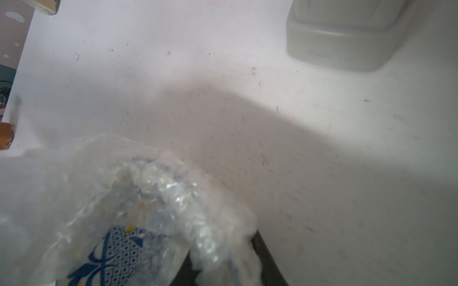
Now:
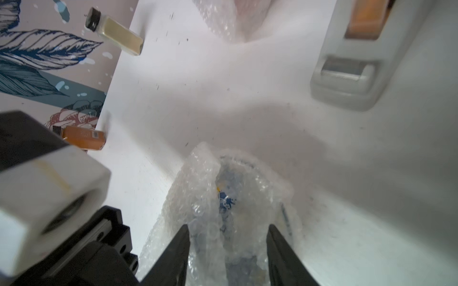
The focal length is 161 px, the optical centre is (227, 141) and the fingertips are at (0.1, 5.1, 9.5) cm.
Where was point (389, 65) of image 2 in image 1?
out of view
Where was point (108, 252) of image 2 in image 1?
out of view
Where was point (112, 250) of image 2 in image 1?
out of view
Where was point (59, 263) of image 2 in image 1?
out of view
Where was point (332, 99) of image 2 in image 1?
[318, 52]
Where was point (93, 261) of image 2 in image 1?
out of view
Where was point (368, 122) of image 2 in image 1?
[381, 91]
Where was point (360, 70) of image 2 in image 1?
out of view
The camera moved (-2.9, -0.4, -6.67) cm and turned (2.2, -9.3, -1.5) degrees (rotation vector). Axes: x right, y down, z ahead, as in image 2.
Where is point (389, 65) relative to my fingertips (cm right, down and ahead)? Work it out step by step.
Same point in image 1: out of view, so can't triangulate
Depth by eye: about 11.4 cm
Right of the camera: about 11.5 cm
Down from the camera: about -5.1 cm
From the fingertips = (right, down, depth) - fingertips = (11.5, -5.1, 11.4) - (0.1, 5.1, 9.5) = (11.4, -10.2, 1.9) cm
If I closed now, would that point be between the fingertips? no
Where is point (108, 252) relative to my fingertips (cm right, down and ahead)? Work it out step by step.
Same point in image 1: out of view, so can't triangulate
Depth by eye: about 10.2 cm
Right of the camera: about -7.6 cm
Down from the camera: about 6.6 cm
From the fingertips = (right, down, depth) - fingertips = (-7.6, 6.6, 10.2) - (0.1, 5.1, 9.5) = (-7.7, 1.5, 0.7) cm
If I closed now, would that point be between the fingertips? no
